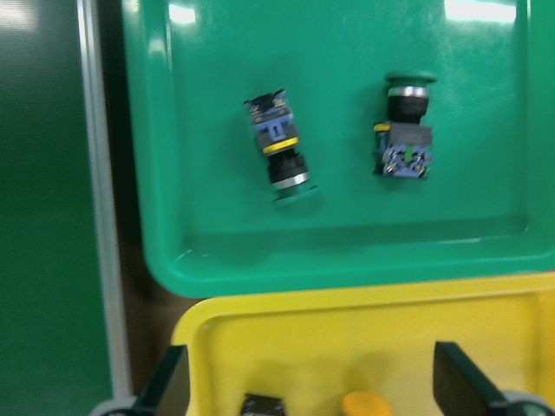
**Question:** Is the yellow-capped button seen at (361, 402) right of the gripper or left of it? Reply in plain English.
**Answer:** Hmm, right.

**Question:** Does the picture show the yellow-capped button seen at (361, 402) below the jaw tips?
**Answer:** Yes.

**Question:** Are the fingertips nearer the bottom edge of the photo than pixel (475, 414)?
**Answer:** No.

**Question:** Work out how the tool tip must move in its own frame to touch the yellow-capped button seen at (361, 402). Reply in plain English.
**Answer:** It's 5.2 centimeters to the right, 11.3 centimeters down and 14.7 centimeters forward.

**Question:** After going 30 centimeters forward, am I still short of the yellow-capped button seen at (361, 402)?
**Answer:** No

